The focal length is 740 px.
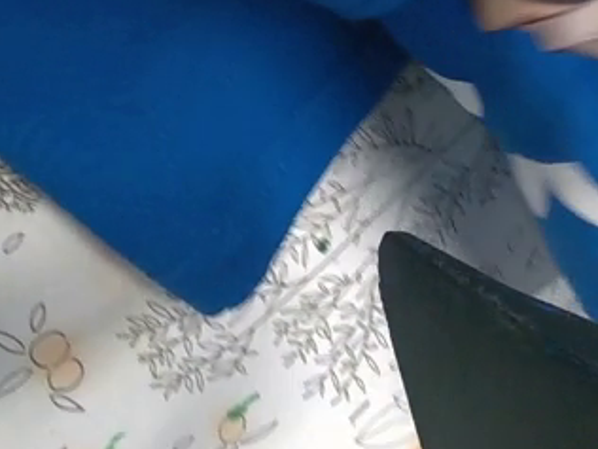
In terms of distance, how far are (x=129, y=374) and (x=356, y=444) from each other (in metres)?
0.08

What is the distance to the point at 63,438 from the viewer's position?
0.591ft

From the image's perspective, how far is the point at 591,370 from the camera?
0.09m

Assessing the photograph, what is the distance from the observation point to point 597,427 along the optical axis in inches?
3.26

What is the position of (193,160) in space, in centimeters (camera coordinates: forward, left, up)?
(17.7, 2.5, 1.5)

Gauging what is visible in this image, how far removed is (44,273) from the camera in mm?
168

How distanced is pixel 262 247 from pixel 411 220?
0.172ft

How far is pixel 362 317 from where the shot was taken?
223 mm

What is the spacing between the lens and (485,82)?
0.496 ft

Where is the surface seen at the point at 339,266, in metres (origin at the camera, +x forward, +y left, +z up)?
(0.214, -0.011, -0.011)

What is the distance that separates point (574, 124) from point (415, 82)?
71 millimetres

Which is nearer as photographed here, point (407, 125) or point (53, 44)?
point (53, 44)

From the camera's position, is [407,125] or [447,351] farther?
[407,125]

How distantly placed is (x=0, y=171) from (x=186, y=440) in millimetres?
88

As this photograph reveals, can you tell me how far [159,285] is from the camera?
185 millimetres

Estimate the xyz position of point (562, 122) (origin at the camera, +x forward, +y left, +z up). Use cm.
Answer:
(14.9, -4.9, 2.0)

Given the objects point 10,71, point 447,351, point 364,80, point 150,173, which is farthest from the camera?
point 364,80

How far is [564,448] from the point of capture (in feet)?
0.29

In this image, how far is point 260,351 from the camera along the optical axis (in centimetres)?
20.6

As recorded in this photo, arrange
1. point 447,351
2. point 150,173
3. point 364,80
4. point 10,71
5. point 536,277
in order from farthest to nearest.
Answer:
1. point 536,277
2. point 364,80
3. point 150,173
4. point 10,71
5. point 447,351

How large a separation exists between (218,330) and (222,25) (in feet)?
0.26

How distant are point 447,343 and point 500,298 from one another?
0.52 inches

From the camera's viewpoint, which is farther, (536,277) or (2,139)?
(536,277)
